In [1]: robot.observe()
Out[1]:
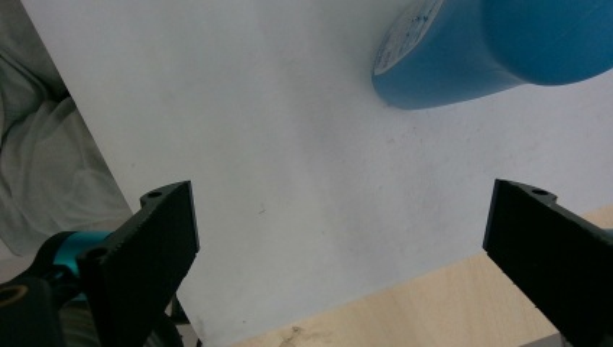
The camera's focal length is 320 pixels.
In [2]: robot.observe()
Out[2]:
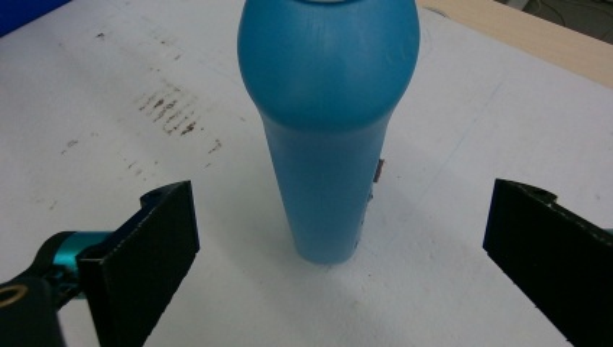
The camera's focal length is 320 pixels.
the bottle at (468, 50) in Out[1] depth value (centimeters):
10.1
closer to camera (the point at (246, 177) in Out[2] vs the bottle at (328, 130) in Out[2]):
bottle at (328, 130) in Out[2]
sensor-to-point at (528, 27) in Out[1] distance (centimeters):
8.1
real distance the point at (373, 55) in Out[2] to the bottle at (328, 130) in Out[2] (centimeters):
2.1
